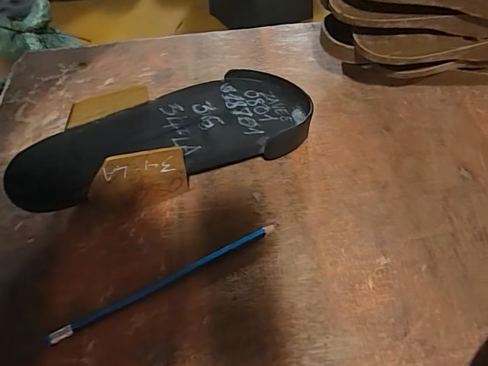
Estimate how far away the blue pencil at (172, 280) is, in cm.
26.6
